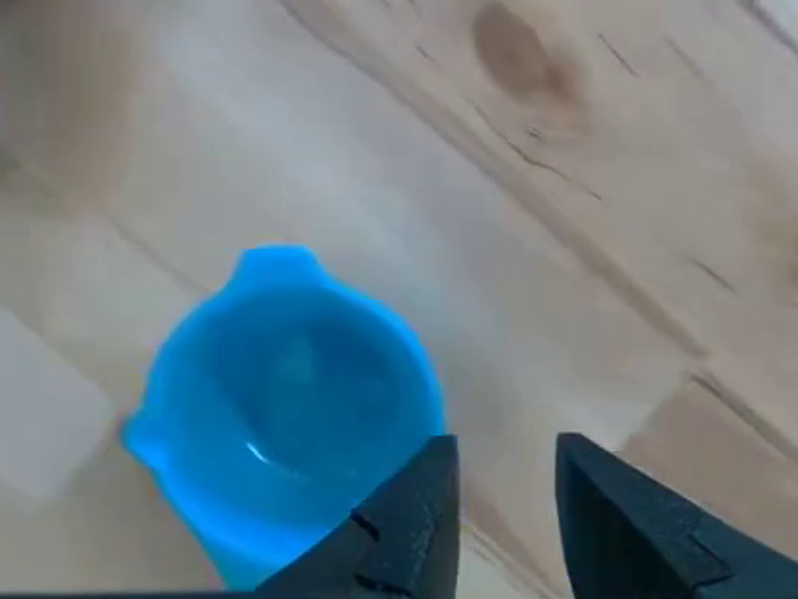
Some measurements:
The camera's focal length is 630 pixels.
Input: Which way must you shift to be aligned with the teal measuring cup seen at (287, 419): left or right?
Output: Aligning the TCP with the teal measuring cup seen at (287, 419) requires a shift to the left.
Input: How deep is the teal measuring cup seen at (287, 419) relative to the fingertips, in the gripper's pointing direction?
Output: The approach depth from the fingertips to the teal measuring cup seen at (287, 419) is about 2.3 inches.
